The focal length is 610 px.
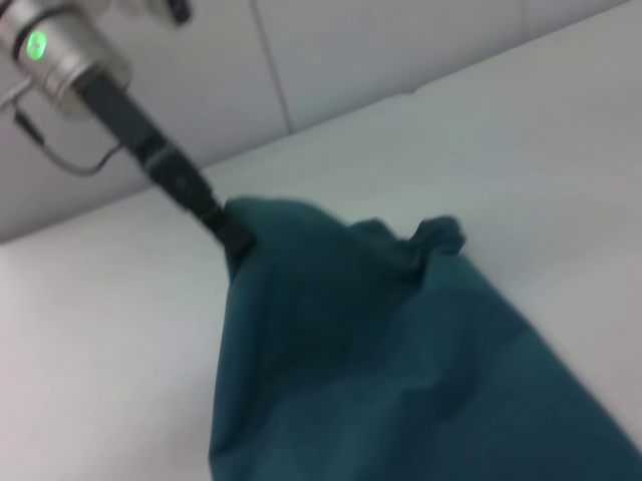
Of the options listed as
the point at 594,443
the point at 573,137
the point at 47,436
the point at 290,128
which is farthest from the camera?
the point at 290,128

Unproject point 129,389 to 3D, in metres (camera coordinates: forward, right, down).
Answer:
(0.435, -0.140, 0.105)

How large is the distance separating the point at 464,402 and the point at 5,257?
0.56 metres

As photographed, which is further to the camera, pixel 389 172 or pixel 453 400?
pixel 389 172

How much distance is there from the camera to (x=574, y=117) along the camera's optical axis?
627 millimetres

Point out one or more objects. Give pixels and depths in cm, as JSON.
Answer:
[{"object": "shirt", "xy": [401, 372], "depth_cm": 37.5}]

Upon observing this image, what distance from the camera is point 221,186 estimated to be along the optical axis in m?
0.70

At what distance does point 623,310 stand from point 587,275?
0.04 m

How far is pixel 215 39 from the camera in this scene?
682 mm

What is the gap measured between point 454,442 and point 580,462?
0.203 ft

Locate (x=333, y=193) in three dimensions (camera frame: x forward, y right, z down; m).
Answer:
(0.618, 0.006, -0.049)

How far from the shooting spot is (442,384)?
0.36m

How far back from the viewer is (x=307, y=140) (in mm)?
759

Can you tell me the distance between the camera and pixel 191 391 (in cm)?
41.7

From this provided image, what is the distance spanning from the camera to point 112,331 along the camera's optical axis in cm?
50.4

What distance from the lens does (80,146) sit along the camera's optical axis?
2.251ft

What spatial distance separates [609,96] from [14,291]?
641 millimetres

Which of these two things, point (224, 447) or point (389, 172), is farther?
point (389, 172)
